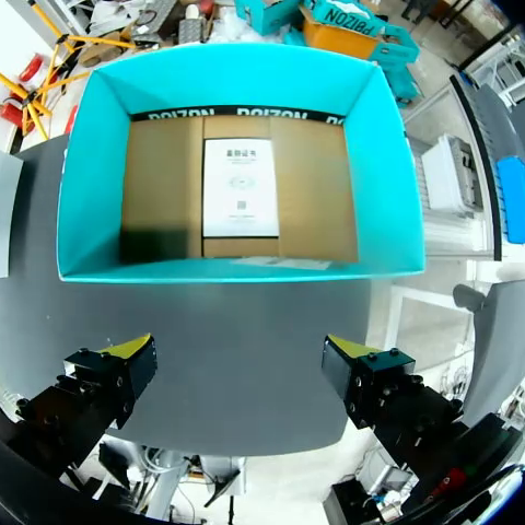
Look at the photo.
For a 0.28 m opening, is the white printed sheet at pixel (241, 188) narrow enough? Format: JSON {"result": true}
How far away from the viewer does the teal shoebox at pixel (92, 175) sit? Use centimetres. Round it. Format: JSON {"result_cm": 25}
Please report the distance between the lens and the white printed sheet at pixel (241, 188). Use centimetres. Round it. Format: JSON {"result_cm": 35}
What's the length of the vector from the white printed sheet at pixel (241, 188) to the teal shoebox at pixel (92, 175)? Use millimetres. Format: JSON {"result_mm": 223}
